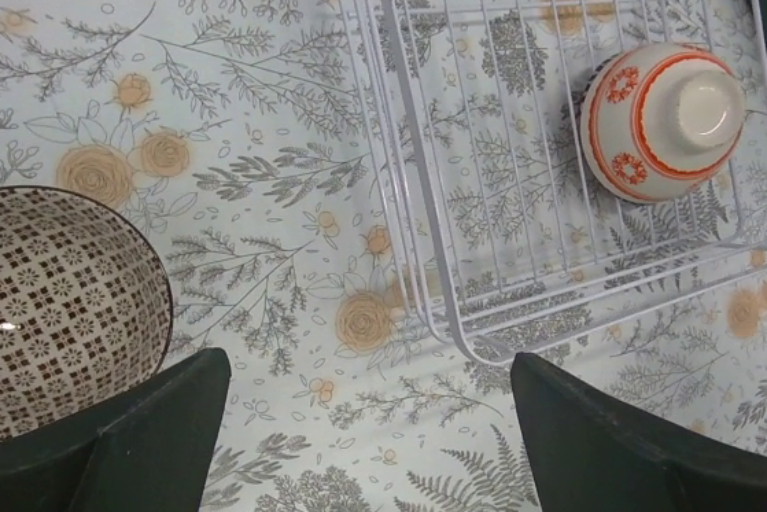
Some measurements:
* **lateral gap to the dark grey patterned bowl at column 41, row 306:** 177mm left
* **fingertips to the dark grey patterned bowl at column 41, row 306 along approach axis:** 96mm
